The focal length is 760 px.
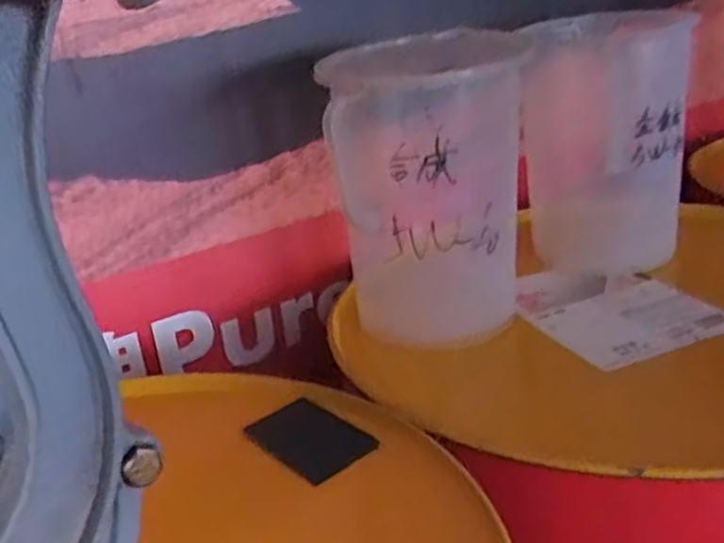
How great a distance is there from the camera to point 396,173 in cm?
66.1

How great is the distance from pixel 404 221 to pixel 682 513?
0.322 meters

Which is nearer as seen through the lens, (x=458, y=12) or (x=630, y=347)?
(x=630, y=347)

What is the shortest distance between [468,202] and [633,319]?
0.785 feet

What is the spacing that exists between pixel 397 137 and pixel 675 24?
40.2 centimetres

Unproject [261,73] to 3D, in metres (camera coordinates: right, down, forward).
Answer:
(-0.106, -0.209, 0.799)

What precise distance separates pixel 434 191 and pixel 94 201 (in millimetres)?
336

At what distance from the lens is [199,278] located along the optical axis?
0.839 meters

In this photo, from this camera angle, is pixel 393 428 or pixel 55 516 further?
pixel 393 428

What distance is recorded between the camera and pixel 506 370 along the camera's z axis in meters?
0.874

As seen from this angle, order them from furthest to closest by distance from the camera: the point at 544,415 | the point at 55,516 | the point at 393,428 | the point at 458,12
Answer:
the point at 458,12 → the point at 544,415 → the point at 393,428 → the point at 55,516

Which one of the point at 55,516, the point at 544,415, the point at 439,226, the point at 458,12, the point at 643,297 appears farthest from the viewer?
the point at 458,12

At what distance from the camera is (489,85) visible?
2.166ft

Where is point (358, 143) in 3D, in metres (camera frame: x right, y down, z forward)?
(-0.003, -0.110, 0.650)

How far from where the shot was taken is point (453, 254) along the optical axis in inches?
27.13

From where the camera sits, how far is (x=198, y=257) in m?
0.831

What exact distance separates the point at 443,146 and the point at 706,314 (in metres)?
0.321

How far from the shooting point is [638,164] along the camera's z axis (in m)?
0.791

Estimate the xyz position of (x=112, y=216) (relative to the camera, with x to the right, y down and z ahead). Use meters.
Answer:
(-0.249, -0.055, 0.757)

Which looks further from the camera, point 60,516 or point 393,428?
point 393,428

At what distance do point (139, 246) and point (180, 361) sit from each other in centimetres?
13.9

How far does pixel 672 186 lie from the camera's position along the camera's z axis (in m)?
0.818

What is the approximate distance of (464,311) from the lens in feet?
2.358
